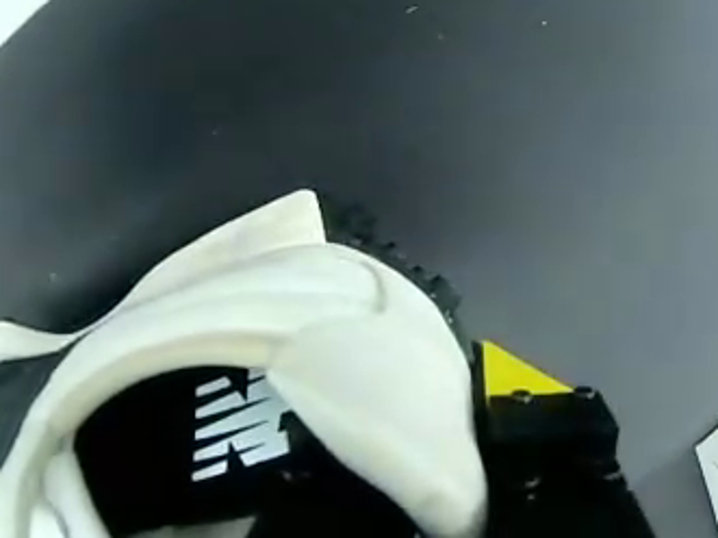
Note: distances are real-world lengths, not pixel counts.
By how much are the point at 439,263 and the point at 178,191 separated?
0.114m

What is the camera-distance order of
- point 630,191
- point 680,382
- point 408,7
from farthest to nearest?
point 680,382, point 630,191, point 408,7

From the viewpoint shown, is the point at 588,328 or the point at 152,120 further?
the point at 588,328

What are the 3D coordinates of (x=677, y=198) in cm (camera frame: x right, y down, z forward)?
(15.7, -3.0, 18.5)

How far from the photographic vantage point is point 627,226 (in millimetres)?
188

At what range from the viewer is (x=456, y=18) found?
0.164 m

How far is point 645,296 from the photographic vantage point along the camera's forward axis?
197 millimetres

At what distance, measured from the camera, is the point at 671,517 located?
24.6 cm

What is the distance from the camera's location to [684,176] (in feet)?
0.597

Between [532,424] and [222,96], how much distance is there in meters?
0.160

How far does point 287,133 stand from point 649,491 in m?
0.304

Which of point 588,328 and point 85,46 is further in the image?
point 588,328

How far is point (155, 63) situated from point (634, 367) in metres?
0.273

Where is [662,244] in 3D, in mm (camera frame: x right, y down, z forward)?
(149, -7, 190)

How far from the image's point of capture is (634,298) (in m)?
0.197

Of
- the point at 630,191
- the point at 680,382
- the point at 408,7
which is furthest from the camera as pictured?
the point at 680,382

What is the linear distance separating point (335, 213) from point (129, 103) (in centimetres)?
10.3

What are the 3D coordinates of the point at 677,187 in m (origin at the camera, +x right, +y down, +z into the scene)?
(0.156, -0.035, 0.183)

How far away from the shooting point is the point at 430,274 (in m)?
0.190

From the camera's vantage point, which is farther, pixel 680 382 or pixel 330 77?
pixel 680 382

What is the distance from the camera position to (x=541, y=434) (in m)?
0.083

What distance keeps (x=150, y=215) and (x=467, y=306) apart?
14.2 cm

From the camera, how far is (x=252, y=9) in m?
0.162
